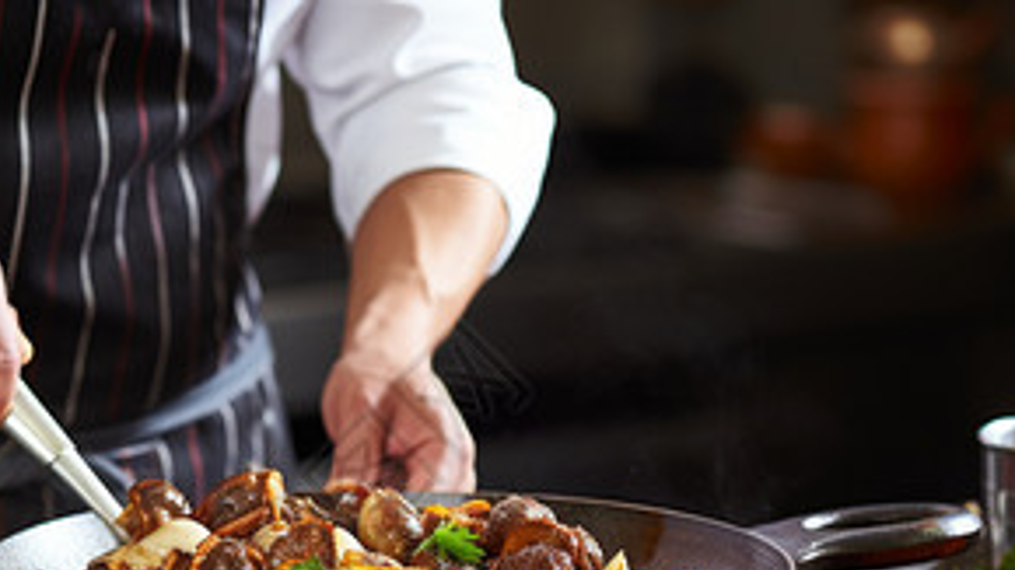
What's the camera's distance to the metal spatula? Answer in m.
1.72
